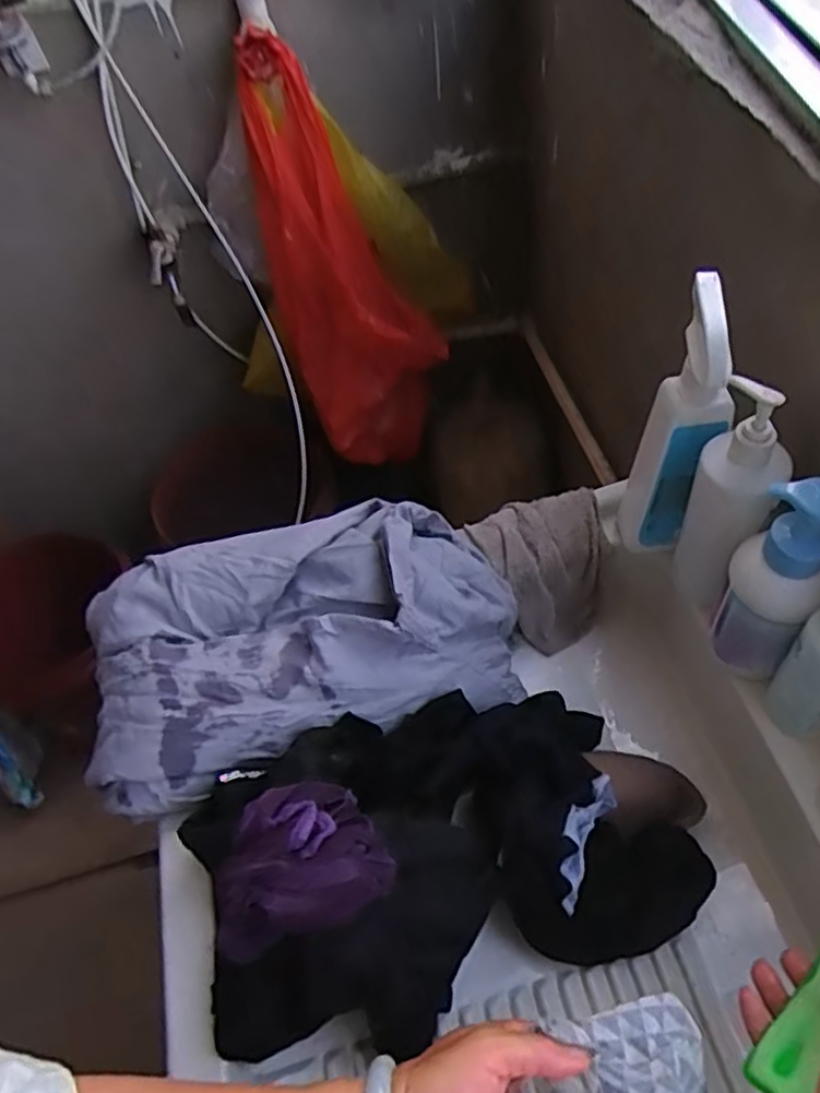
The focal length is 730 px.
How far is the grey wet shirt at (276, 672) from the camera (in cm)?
62.4
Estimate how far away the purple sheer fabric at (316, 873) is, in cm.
48.5
